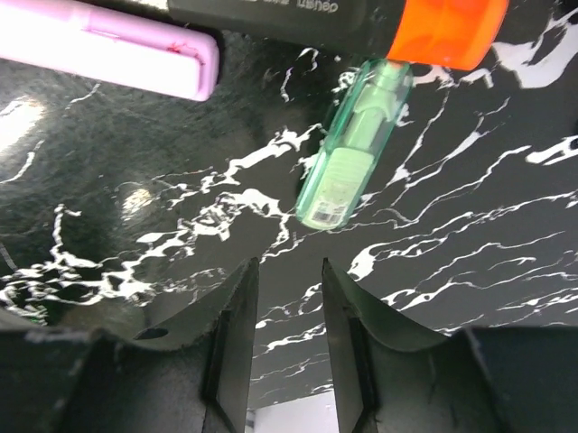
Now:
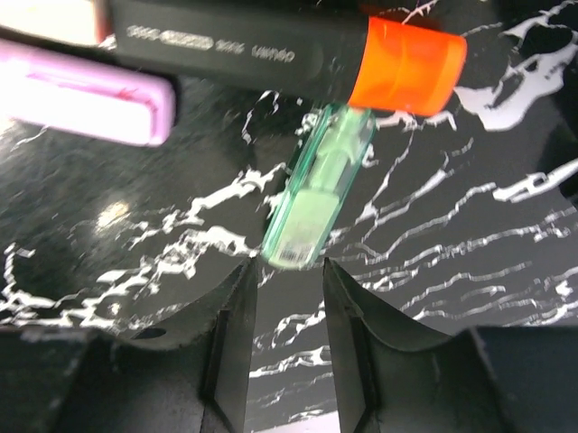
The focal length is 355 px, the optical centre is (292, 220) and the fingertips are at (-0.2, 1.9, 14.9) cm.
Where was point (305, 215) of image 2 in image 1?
[339, 175]
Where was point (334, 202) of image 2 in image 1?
[368, 162]
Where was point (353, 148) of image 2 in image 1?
[389, 105]
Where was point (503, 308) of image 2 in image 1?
[532, 280]
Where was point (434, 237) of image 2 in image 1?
[465, 202]
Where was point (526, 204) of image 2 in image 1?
[560, 168]
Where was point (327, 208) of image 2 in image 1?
[361, 168]
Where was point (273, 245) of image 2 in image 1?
[306, 207]
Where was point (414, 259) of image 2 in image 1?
[443, 226]
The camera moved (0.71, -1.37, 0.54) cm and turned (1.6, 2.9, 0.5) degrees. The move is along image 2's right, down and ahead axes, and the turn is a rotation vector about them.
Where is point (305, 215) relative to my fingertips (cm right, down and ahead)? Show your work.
Match in image 1: (339, 175)
Lens distortion: small
Without the rotation = (339, 175) rotated by (-1.6, -2.9, -0.5) degrees = (320, 185)
Disparity in y = 185 - 215 = -30 px
Pixels from centre = 185 - 220 = -35 px
Depth = (focal length * move down - pixels from centre * move ahead) / disparity = (355 * (-1.37) - (-35) * 0.54) / (-30) = (-486.35 - (-18.9)) / (-30) = -467.45 / (-30) = 15.6 cm
Right of the camera = (x - centre x) * depth / focal length = (305 - 292) * 15.6 / 355 = 0.6 cm
Down from the camera = (y - centre y) * depth / focal length = (215 - 220) * 15.6 / 355 = -0.2 cm
From the fingertips = (right, down, depth) - fingertips = (0.6, -0.2, 15.6) - (-0.2, 1.9, 14.9) = (0.8, -2.1, 0.7) cm
Would the fingertips close on that exact spot? no
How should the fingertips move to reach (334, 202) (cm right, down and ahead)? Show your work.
Match in image 1: (368, 162)
Lens distortion: small
Without the rotation = (368, 162) rotated by (-1.6, -2.9, -0.5) degrees = (349, 172)
Disparity in y = 172 - 202 = -30 px
Pixels from centre = 172 - 220 = -48 px
Depth = (focal length * move down - pixels from centre * move ahead) / disparity = (355 * (-1.37) - (-48) * 0.54) / (-30) = (-486.35 - (-25.92)) / (-30) = -460.43 / (-30) = 15.3 cm
Right of the camera = (x - centre x) * depth / focal length = (334 - 292) * 15.3 / 355 = 1.8 cm
Down from the camera = (y - centre y) * depth / focal length = (202 - 220) * 15.3 / 355 = -0.8 cm
From the fingertips = (right, down, depth) - fingertips = (1.8, -0.8, 15.3) - (-0.2, 1.9, 14.9) = (2.0, -2.7, 0.4) cm
Would the fingertips close on that exact spot? no
